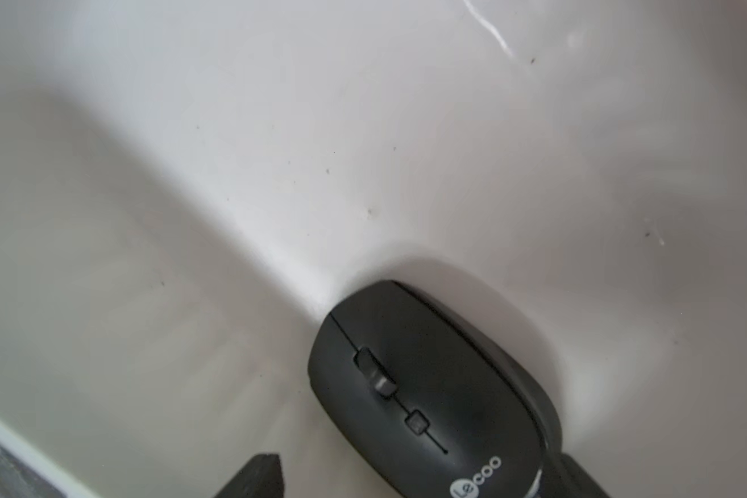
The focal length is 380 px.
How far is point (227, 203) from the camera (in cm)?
14.0
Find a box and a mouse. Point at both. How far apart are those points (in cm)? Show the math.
Box: pixel (187, 96), depth ~ 13.1 cm
Mouse: pixel (422, 410), depth ~ 12.7 cm
Offset in the image plane ~ 12.8 cm
Depth offset = 13.1 - 12.7 = 0.4 cm
Total distance = sqrt(offset in the image plane**2 + depth offset**2) = sqrt(12.8**2 + 0.4**2) = 12.8 cm
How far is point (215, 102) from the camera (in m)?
0.131
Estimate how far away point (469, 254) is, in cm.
14.0
